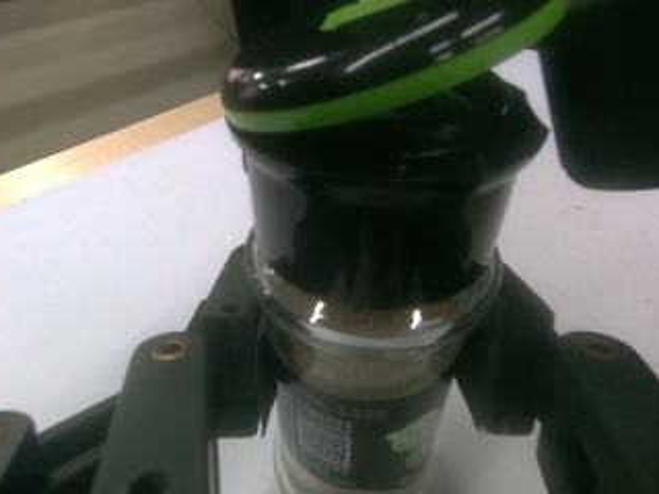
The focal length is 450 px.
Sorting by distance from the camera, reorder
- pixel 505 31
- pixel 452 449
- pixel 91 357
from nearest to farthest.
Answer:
1. pixel 505 31
2. pixel 452 449
3. pixel 91 357

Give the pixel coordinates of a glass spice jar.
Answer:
(363, 357)

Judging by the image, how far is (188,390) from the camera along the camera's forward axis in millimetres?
56

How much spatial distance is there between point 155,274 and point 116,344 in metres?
0.039

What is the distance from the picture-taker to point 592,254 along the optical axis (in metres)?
0.189

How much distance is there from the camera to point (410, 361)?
6.6 cm

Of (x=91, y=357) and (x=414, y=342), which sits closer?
(x=414, y=342)

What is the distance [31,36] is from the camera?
3.670ft

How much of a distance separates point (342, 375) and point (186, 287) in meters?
0.135

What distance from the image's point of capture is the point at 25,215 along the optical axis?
238 mm

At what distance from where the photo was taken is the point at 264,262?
6.8 centimetres

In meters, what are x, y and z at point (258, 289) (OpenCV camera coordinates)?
(-0.011, 0.007, 0.069)

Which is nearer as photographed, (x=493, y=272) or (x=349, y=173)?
(x=349, y=173)

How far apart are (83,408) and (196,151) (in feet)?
0.600

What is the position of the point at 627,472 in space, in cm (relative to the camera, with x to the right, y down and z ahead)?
(3.1, 2.4, 4.7)

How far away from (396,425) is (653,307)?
13.9 centimetres

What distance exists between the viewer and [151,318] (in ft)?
0.571

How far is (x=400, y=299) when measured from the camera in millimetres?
61

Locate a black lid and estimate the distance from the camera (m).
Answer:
(384, 71), 0.045 m
